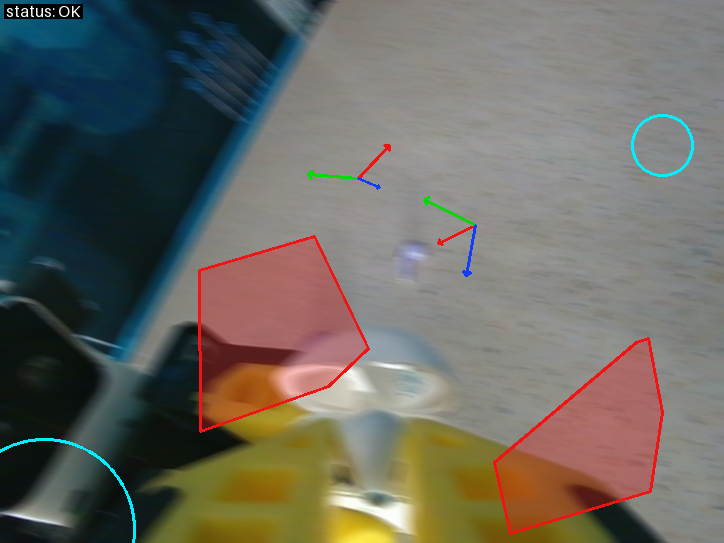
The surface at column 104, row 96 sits 24.9 in from the camera.
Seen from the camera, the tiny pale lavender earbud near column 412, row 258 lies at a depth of 13.9 in.
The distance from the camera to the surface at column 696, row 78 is 10.7 in.
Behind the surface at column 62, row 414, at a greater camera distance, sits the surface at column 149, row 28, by 20.9 in.
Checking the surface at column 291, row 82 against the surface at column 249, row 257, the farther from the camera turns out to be the surface at column 291, row 82.
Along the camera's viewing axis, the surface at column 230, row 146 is 30.2 in out.
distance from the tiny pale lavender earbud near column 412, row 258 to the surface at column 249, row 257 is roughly 10.0 in
